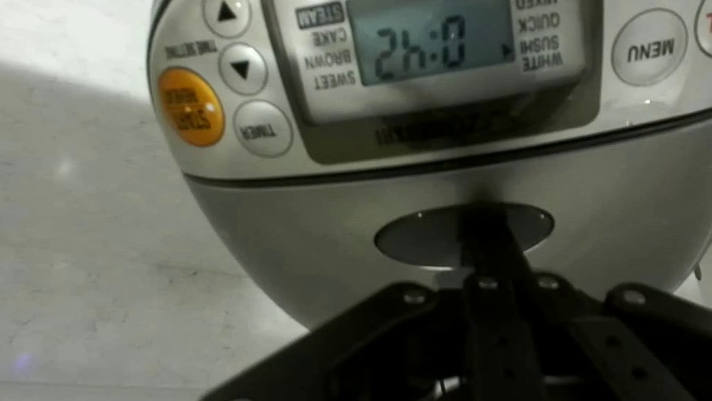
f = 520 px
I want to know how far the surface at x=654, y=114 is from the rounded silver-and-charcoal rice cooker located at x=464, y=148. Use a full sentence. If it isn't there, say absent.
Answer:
As the crow flies, the surface at x=654, y=114 to the rounded silver-and-charcoal rice cooker located at x=464, y=148 is 2.1 in.
